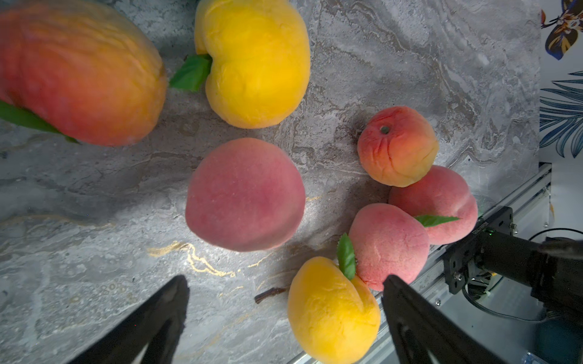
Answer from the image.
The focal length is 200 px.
Do you know how far the fingertips are from the pink peach near (245, 194)? Roughly is fine. Reply in plain English. The distance separating the pink peach near (245, 194) from the fingertips is 2 inches.
